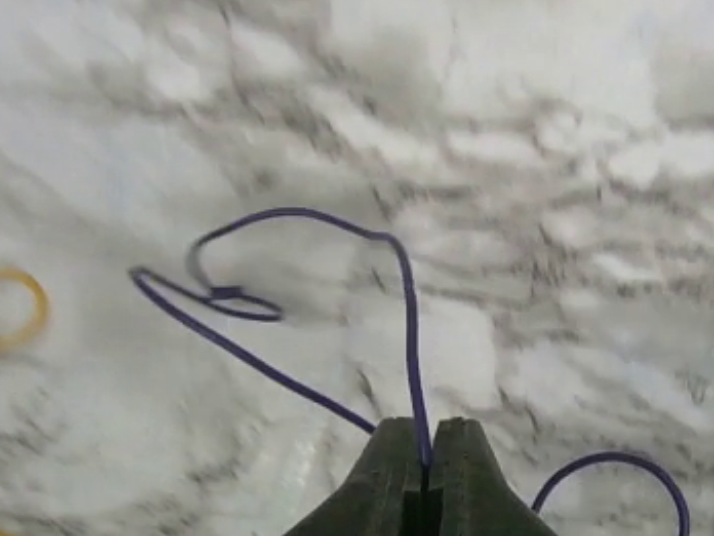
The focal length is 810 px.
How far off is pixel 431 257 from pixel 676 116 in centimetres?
7.6

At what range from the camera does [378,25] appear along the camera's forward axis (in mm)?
224

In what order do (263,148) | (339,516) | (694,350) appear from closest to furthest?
(339,516)
(694,350)
(263,148)

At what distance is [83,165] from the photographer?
0.792 feet

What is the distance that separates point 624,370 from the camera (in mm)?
212

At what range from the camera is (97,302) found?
0.791 ft

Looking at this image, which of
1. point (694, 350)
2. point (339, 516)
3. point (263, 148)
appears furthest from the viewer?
point (263, 148)

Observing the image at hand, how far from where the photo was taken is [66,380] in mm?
244

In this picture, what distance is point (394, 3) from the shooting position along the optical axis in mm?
223

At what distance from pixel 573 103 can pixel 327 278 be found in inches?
3.23

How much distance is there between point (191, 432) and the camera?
23.6cm

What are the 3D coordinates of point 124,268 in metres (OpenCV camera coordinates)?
(-0.065, 0.000, 0.239)

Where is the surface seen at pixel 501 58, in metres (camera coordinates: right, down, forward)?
(0.039, -0.056, 0.218)

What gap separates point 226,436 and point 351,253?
6.4 cm

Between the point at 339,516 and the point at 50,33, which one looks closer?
the point at 339,516

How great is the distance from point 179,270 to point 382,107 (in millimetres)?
73

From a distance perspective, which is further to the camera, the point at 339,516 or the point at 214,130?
the point at 214,130

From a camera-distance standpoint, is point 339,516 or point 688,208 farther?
point 688,208

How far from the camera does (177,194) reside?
236 mm

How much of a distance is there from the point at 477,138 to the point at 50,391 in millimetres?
142

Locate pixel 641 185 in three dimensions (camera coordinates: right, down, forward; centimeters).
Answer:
(7.6, -2.2, 21.1)

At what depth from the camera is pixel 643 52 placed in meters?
0.210

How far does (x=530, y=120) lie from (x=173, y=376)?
12.3 cm
